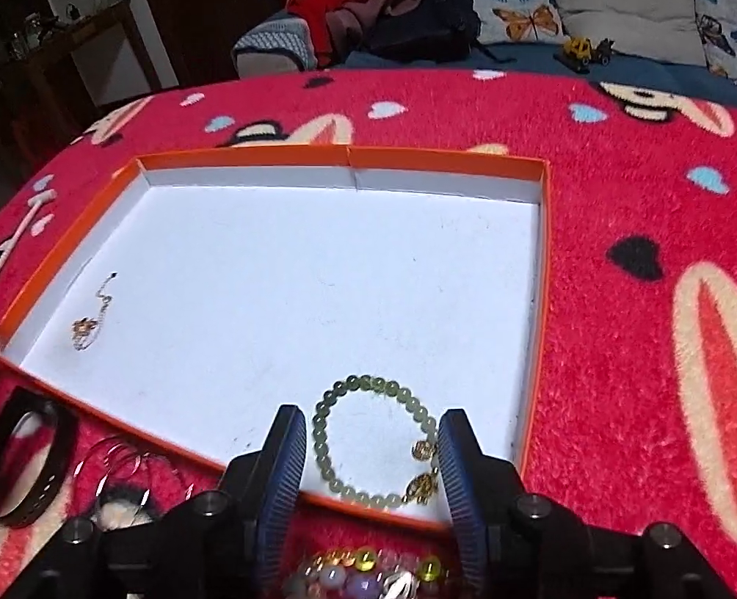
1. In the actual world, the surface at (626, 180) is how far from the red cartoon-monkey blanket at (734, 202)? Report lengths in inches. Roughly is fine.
3 inches
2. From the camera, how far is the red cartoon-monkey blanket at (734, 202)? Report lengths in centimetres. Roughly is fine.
22 centimetres
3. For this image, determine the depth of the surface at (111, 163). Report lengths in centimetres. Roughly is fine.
40 centimetres
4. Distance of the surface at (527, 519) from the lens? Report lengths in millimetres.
71 millimetres
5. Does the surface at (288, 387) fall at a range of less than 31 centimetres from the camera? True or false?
True
